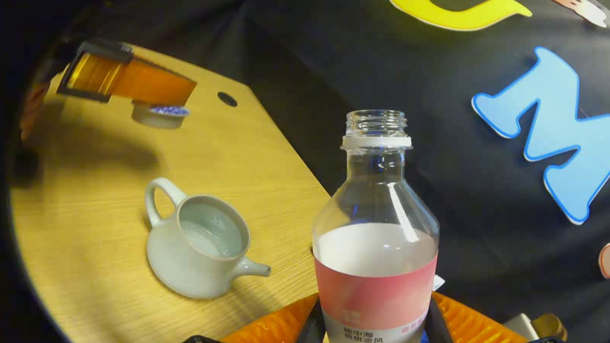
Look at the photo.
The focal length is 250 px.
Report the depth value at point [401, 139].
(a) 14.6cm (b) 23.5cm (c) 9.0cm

(c)

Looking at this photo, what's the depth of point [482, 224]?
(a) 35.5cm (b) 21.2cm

(a)

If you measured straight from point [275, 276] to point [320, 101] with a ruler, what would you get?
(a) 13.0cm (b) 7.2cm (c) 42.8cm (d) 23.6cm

(c)

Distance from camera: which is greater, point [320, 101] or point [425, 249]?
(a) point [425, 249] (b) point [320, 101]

(b)

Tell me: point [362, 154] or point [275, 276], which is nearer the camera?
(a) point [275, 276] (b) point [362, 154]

(b)

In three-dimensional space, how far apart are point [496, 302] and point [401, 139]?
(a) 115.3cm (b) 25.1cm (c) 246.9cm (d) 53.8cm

(d)

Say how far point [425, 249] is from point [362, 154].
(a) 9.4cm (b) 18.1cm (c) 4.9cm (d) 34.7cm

(c)

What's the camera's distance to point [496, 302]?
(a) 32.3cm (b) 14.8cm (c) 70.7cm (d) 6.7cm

(a)

